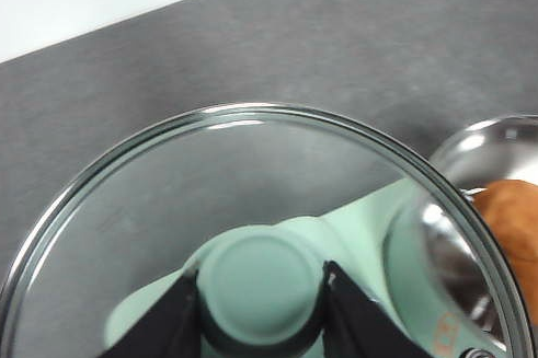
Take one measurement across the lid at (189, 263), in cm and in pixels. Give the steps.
Real span ~ 15.1 cm
Opposite edges: (13, 263), (504, 263)
Span in pixels = 504 - 13 = 491 px
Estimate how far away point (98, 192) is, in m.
0.165
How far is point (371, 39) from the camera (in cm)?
52.8
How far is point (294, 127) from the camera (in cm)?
17.8
